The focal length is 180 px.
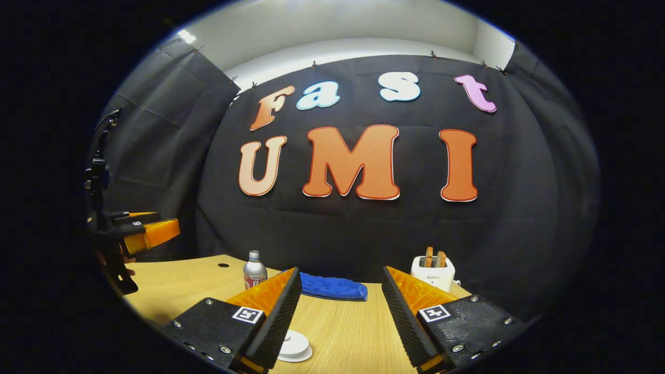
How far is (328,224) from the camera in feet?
1.87

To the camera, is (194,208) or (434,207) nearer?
(434,207)

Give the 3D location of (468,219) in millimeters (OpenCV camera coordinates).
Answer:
(426, 99, 434)

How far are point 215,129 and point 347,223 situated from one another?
88.8cm

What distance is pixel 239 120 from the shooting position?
2.517ft

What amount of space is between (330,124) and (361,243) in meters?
0.49

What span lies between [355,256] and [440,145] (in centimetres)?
49.6

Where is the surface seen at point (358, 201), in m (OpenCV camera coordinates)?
(0.080, 0.048, 0.550)

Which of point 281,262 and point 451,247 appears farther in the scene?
point 281,262

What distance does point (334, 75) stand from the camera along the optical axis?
2.257 feet

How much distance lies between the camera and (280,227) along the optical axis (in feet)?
2.05

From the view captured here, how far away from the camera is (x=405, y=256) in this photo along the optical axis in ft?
1.59

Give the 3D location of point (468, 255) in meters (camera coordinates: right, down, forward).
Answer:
(0.443, 0.233, 0.417)

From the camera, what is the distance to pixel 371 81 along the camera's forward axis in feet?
2.03

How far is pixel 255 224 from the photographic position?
2.182ft

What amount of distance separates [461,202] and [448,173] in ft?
0.36

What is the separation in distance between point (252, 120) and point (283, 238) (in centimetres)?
64.8

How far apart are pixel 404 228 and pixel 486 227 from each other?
29.6cm

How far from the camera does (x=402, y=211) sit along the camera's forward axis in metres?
0.51

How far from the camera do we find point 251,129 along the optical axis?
77.4 centimetres
